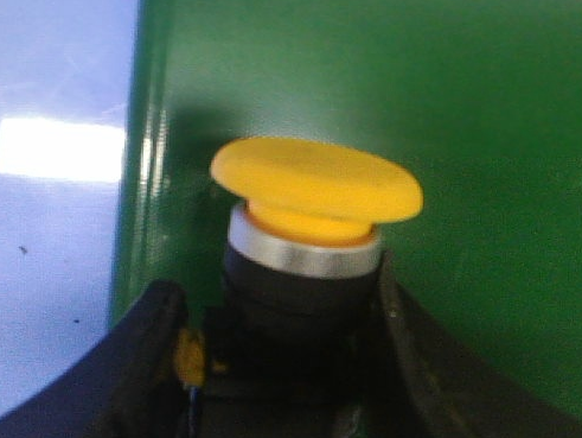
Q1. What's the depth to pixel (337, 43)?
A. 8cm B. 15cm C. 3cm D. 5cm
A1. B

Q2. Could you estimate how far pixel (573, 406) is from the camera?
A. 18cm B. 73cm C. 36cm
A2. A

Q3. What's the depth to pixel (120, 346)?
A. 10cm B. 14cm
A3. A

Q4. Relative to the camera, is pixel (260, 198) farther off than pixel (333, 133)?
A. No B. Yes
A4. A

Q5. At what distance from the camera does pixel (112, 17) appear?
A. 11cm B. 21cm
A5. B

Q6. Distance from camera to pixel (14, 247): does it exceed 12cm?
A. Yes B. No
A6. A

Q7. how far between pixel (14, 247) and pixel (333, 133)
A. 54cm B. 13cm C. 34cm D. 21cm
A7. B

